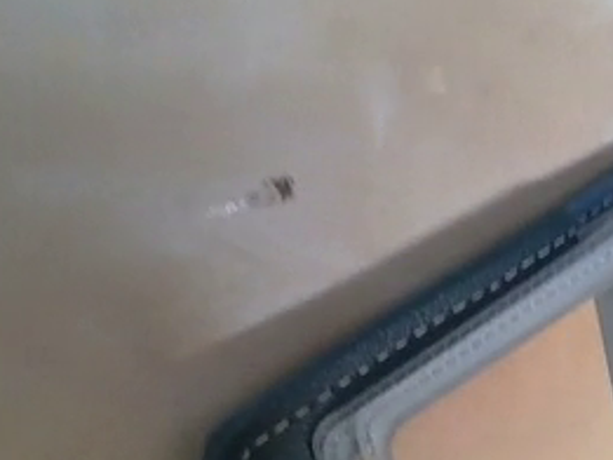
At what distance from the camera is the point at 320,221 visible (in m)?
0.108

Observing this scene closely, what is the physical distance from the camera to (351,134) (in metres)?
0.108

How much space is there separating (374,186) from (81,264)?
3.6cm

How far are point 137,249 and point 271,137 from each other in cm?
1.9

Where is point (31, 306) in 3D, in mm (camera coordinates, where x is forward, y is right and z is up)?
(93, -27, -8)

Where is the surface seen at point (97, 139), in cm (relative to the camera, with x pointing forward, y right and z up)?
(9.4, -2.0, 0.9)

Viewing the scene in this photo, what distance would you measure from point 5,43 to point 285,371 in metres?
0.047

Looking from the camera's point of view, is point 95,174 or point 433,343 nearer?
point 95,174

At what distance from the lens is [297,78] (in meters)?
0.104

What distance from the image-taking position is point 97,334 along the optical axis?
9.7cm

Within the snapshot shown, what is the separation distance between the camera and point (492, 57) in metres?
0.117

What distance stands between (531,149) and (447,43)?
0.020m

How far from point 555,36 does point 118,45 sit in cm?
5.9

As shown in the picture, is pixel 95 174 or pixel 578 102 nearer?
pixel 95 174

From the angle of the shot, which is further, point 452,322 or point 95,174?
point 452,322

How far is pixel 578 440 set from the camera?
139 mm

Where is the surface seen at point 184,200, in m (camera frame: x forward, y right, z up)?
(0.099, -0.013, 0.003)

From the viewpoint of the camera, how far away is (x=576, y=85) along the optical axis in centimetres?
12.5

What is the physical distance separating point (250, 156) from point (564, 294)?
0.175ft

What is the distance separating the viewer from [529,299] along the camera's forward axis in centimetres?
12.6

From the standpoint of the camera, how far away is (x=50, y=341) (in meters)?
0.095
